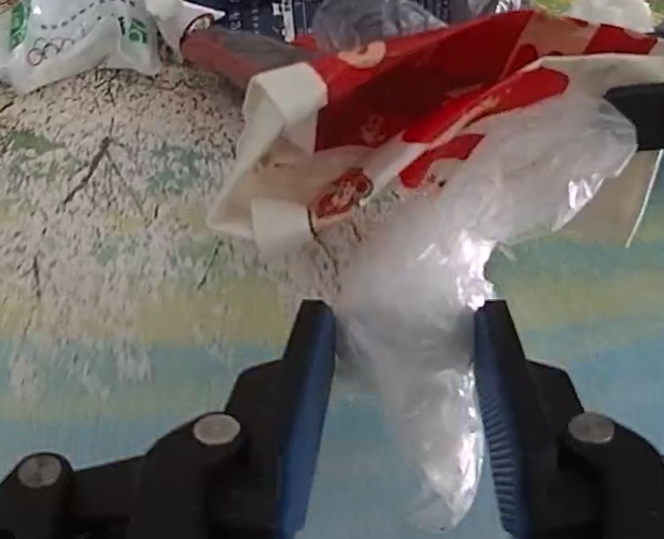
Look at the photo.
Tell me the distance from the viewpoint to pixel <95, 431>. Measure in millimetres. 134 mm
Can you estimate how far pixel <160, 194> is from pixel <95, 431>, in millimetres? 73 mm
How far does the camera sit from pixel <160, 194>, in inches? 6.8 in
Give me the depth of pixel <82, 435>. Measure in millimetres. 133 mm
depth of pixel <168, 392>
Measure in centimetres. 14.3 cm
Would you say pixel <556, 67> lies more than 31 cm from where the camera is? No
